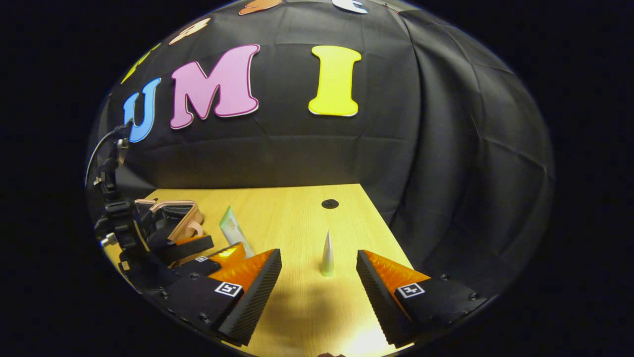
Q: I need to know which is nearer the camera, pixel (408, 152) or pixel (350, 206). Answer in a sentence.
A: Of pixel (408, 152) and pixel (350, 206), the lower depth value goes to pixel (350, 206).
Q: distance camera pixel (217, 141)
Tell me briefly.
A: The camera depth at pixel (217, 141) is 0.441m.
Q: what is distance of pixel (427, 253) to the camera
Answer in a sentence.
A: Relative to the camera, pixel (427, 253) sits at a depth of 0.540m.
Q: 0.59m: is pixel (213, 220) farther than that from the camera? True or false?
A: false
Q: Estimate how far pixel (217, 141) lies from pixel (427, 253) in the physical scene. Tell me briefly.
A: Measured point to point, pixel (427, 253) and pixel (217, 141) are 1.015m apart.
